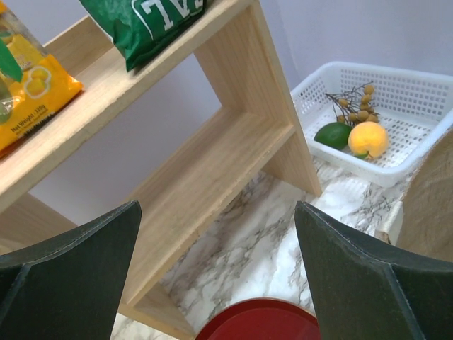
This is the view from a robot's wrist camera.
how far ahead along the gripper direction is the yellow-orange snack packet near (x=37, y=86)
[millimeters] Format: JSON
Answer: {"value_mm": 179}
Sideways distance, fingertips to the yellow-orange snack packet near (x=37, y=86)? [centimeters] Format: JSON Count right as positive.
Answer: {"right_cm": -19.9}
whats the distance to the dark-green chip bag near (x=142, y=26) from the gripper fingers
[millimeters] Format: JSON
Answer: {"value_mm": 230}
